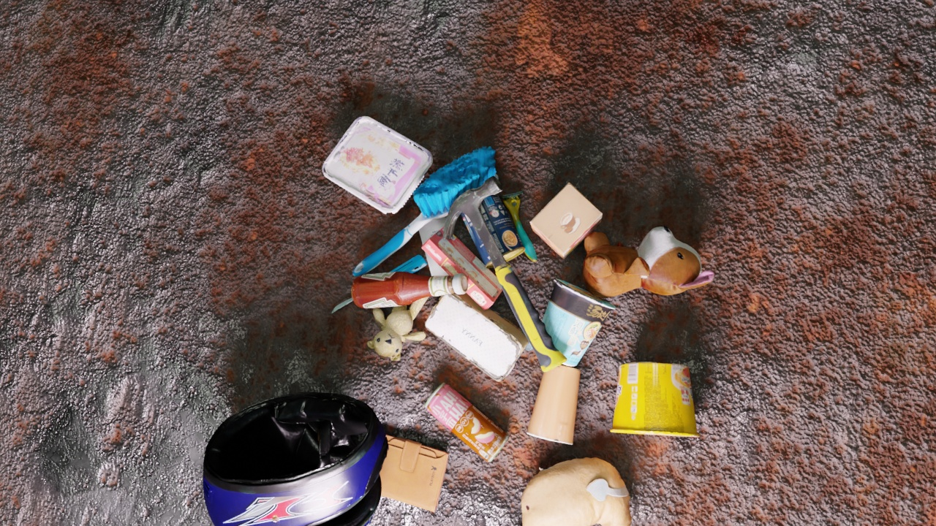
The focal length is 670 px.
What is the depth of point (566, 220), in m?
1.09
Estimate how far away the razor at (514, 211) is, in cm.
117.7
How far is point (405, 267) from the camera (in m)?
1.20
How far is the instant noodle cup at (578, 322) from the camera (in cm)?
111.5
